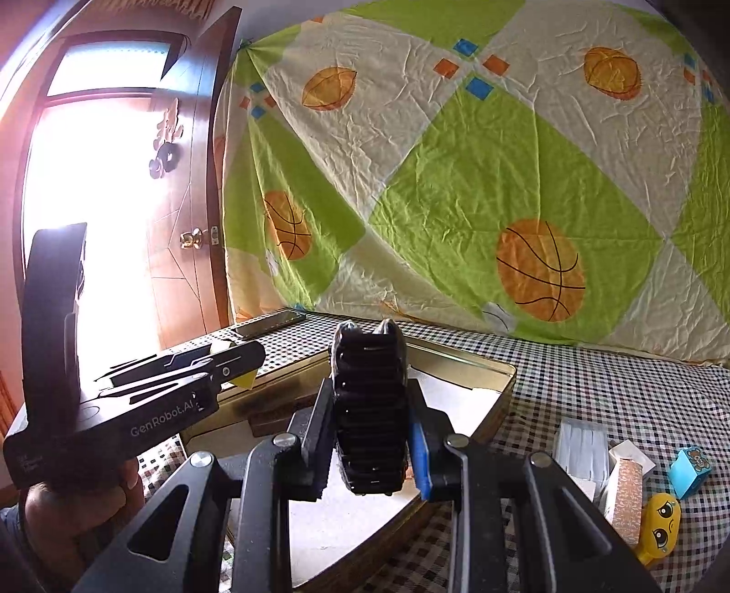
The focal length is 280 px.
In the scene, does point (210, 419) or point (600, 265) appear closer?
point (210, 419)

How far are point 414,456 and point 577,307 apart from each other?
0.420 m

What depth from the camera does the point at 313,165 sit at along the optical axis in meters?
0.532

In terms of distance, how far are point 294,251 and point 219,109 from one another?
0.535m

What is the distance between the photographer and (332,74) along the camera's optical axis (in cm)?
42.9

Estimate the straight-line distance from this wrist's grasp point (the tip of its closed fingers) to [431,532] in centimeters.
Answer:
11.8

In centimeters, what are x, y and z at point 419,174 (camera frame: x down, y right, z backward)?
(-23.4, 8.6, -42.4)

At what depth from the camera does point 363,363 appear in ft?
0.324

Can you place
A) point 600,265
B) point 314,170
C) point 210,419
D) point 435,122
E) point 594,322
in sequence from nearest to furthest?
point 210,419
point 600,265
point 594,322
point 435,122
point 314,170

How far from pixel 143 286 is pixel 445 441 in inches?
63.50

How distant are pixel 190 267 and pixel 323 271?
0.539 meters

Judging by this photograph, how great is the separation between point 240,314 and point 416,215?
0.540 meters

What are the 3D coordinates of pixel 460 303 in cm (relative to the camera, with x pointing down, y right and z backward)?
(-2.0, 16.3, -47.7)

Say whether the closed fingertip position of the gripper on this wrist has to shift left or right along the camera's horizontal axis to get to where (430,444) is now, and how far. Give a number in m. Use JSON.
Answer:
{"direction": "right", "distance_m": 0.018}

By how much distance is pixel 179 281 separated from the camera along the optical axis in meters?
0.861

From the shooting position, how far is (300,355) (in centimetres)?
43.3

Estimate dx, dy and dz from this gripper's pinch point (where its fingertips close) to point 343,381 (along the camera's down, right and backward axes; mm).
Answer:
(-12, -10, 30)

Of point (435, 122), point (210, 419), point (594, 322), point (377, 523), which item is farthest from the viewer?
point (435, 122)

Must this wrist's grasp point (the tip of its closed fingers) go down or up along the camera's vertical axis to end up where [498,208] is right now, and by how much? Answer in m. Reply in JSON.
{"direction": "up", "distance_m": 0.200}

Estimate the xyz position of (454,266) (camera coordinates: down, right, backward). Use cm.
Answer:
(-8.0, 14.4, -45.0)

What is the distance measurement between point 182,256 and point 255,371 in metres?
0.882

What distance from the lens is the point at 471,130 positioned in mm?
358

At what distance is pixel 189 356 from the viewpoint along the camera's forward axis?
0.163 meters

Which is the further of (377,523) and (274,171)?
(274,171)

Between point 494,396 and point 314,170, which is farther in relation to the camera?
point 314,170

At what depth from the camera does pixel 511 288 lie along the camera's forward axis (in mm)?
404

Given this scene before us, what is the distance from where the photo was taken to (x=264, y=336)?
0.515 m
